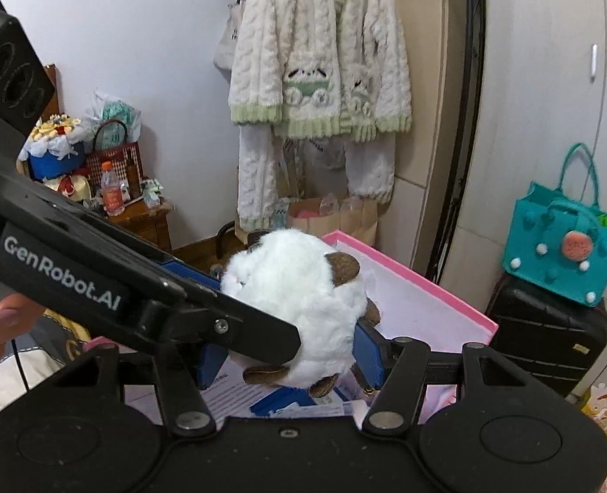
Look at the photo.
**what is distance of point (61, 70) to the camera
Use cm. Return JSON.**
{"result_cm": 82.9}

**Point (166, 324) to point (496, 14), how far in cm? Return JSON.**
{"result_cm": 99.6}

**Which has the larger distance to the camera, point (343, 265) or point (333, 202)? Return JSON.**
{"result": "point (333, 202)"}

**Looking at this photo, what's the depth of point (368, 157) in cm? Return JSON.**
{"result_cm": 110.3}

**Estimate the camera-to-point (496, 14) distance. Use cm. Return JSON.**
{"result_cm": 59.8}

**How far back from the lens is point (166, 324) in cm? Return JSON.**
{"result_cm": 7.9}

